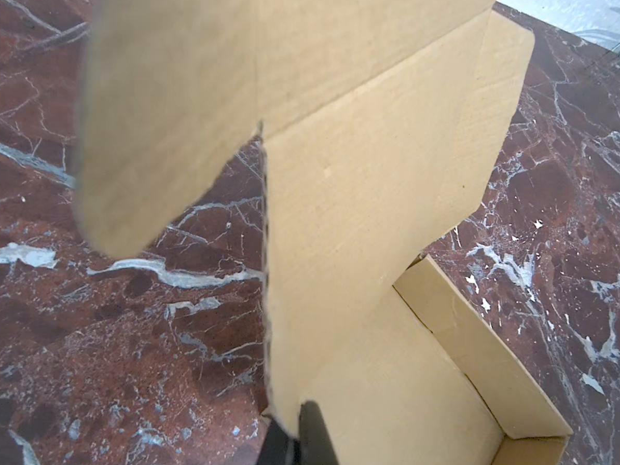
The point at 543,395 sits 259 millimetres from the camera.
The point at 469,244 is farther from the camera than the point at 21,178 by 134 millimetres.
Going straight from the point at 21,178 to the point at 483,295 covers 386 millimetres.
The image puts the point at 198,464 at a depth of 208 millimetres.
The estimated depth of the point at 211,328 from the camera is 237 millimetres.
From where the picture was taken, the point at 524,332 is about 345 millimetres away.
